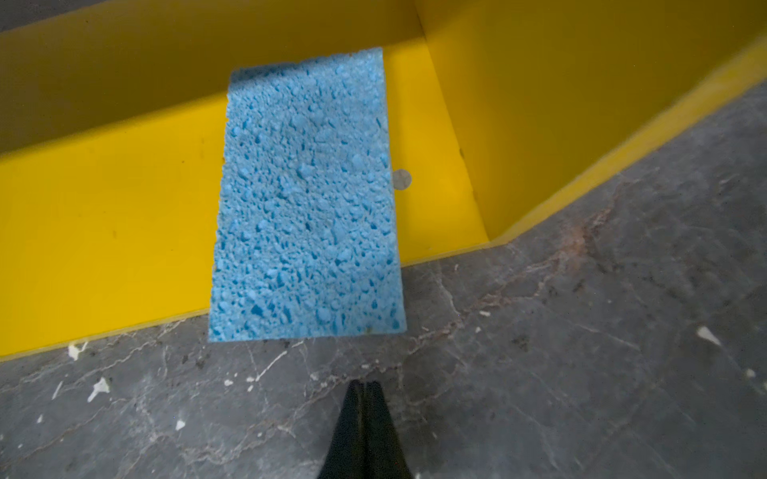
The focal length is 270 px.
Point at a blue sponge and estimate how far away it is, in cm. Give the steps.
Location: (307, 278)
Edge pixels: (284, 64), (307, 336)
Size in pixels = sqrt((307 - 284)^2 + (336 - 64)^2) = 273 px
Physical size ≈ 11.5 cm
Distance = focal length * physical size / size in pixels = 270 * 11.5 / 273 = 11.4 cm
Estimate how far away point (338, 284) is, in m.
0.102
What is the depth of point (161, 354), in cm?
12.9
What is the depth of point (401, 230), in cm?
11.9
